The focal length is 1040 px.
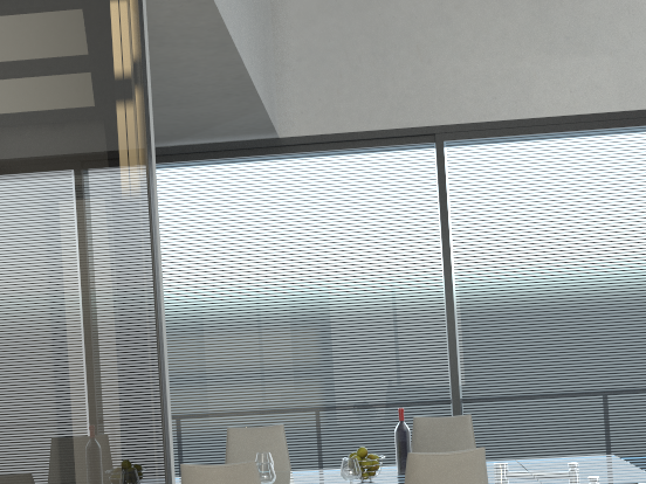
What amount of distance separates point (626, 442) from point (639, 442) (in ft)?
0.26

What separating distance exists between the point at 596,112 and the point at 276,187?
79.7 inches

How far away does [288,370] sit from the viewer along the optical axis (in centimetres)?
652

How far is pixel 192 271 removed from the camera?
6.60 m

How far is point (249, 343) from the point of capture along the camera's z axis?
654 cm

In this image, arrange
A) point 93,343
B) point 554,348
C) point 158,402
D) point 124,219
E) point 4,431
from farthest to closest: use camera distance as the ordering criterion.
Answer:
point 554,348 → point 158,402 → point 124,219 → point 93,343 → point 4,431

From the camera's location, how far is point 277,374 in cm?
650

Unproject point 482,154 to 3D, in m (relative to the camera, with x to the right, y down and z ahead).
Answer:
(0.99, -0.54, 6.55)

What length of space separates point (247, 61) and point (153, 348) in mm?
2204

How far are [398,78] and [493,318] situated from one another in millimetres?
1610

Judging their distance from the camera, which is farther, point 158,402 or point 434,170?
point 434,170

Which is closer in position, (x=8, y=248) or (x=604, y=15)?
(x=8, y=248)

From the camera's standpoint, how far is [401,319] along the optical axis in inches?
256

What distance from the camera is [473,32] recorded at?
21.7 ft

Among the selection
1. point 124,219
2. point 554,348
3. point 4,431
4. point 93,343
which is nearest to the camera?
point 4,431

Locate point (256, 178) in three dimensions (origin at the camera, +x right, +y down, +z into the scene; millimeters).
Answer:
(-421, -402, 6626)

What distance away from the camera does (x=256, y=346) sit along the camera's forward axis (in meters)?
6.52

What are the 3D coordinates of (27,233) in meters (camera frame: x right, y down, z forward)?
(-0.57, -0.02, 2.00)

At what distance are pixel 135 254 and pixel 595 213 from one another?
13.8 ft

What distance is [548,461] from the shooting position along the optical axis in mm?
5216

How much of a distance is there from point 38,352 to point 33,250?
200 millimetres

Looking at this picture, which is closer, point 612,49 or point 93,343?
point 93,343

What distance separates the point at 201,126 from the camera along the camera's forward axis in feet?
20.0
